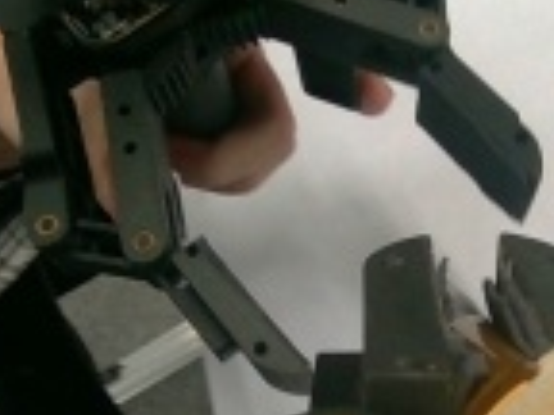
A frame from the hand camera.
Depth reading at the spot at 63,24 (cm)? Around 22 cm.
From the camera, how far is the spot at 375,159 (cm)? Around 38 cm.
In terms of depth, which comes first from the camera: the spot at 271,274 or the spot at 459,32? The spot at 271,274.
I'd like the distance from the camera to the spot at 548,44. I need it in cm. Around 37 cm.
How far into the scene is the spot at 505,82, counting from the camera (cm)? Around 36 cm.
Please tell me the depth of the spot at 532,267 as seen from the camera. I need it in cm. Around 11 cm.
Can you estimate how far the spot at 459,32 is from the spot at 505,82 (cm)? Around 6 cm.
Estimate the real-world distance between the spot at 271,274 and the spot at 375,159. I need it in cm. Around 7 cm.
